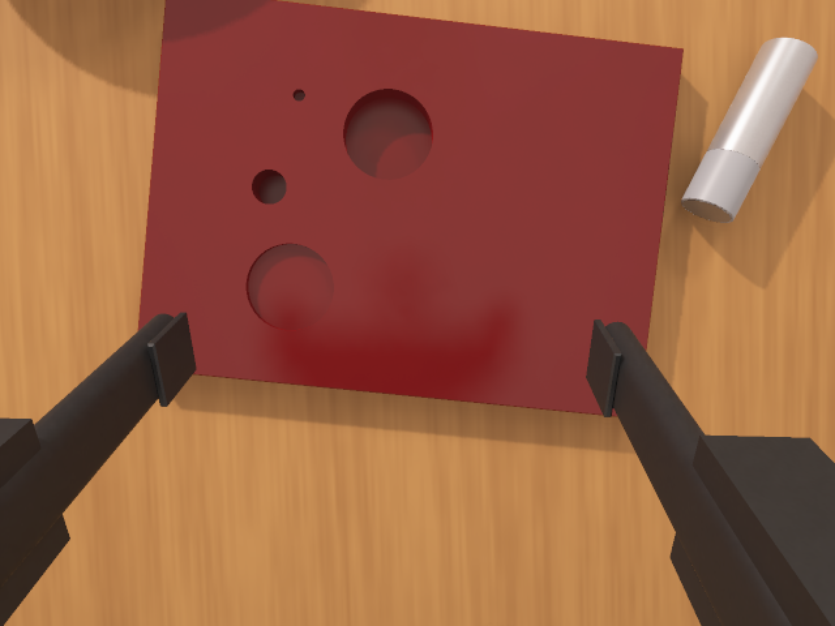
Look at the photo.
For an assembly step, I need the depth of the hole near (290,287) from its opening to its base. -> 0.003 metres
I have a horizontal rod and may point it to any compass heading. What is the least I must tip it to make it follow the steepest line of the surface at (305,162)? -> 0°
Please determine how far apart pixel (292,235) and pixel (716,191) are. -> 0.165 metres
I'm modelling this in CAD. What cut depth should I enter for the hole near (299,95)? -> 0.004 metres
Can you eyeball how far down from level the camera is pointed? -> 87°
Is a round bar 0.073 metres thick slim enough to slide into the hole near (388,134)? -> no
